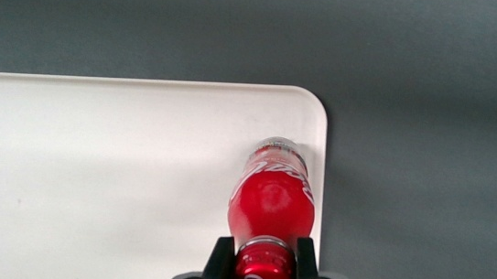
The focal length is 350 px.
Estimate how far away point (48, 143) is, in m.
0.347
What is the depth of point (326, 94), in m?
0.336
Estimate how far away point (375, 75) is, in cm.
33.3
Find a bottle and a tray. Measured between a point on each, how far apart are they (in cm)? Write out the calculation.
Bottle: pixel (271, 213), depth: about 17.3 cm
Tray: pixel (112, 173), depth: about 34.5 cm
Gap in the image plane: about 16.2 cm
Depth gap = 34.5 - 17.3 = 17.2 cm
Total distance = sqrt(gap in the image plane^2 + depth gap^2) = sqrt(16.2^2 + 17.2^2) = 23.6 cm
